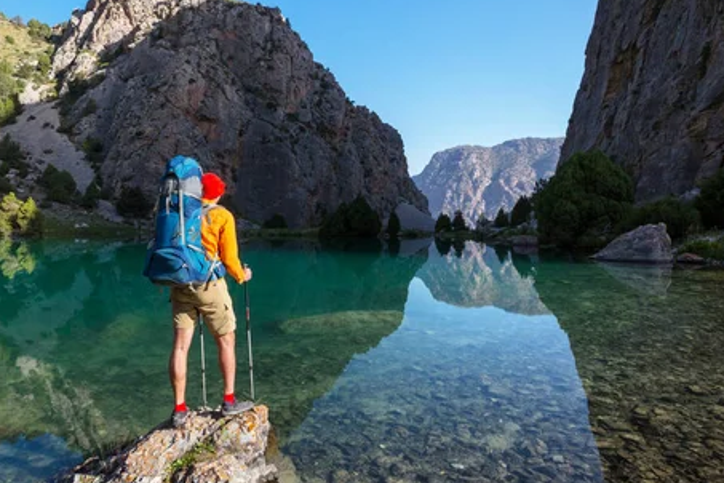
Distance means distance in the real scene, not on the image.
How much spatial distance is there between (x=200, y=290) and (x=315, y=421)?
2985mm

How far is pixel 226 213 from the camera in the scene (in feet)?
17.4

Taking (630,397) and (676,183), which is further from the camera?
(676,183)

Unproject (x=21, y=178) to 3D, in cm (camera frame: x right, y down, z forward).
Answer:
(-5535, -1021, 6960)

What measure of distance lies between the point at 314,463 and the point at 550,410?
3.75 meters

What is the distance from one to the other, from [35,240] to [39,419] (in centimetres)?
5182

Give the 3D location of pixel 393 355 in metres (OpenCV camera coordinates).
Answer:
(0.65, 2.50, 10.44)

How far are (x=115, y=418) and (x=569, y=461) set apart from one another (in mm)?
6236

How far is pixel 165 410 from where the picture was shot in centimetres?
722

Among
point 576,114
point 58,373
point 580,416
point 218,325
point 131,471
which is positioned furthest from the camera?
point 576,114

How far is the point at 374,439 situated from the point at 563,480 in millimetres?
2231

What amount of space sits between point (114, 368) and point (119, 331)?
3.55 metres

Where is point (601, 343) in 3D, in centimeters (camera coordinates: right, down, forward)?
(535, 227, 1114)

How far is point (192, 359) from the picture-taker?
10097 mm

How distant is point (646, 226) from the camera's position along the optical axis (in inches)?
1144

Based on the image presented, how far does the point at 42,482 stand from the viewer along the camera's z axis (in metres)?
5.04

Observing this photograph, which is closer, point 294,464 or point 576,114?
point 294,464

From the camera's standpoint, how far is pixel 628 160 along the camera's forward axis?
4918 centimetres

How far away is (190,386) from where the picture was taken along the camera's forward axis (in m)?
8.45

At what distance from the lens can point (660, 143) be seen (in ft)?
146

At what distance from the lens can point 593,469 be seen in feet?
17.9

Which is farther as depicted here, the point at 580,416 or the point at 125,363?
the point at 125,363

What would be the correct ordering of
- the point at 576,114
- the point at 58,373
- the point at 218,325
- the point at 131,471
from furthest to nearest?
the point at 576,114, the point at 58,373, the point at 218,325, the point at 131,471
